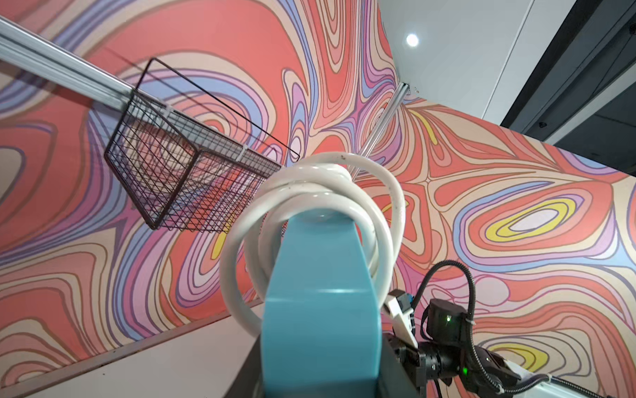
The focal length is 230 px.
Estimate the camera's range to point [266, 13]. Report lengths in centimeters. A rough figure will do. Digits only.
41
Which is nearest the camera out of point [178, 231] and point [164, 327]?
point [178, 231]
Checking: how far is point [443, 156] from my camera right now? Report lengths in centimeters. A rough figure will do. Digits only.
84
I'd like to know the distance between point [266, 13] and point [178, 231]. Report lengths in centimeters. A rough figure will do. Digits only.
43
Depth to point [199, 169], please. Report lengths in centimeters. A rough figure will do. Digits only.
45
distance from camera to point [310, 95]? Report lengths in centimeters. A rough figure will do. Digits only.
60
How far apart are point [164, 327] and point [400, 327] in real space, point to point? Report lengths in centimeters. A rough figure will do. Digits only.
55
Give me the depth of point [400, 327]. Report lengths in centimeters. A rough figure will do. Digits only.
43
